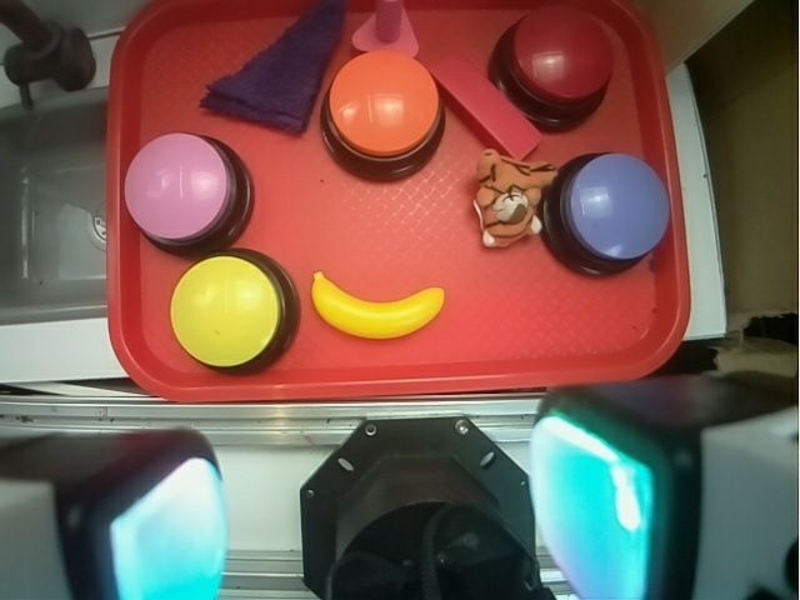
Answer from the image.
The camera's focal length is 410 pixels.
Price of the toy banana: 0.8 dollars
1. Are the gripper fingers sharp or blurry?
Blurry
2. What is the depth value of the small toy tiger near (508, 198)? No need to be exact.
26 cm
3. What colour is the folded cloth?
Dark purple
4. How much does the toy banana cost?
The toy banana costs 0.8 dollars.
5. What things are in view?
Tray, round buttons, toy banana, cloth, tiger toy, block, sink
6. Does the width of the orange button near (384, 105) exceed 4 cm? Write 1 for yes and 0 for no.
1
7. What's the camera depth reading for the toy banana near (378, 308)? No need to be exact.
27 cm
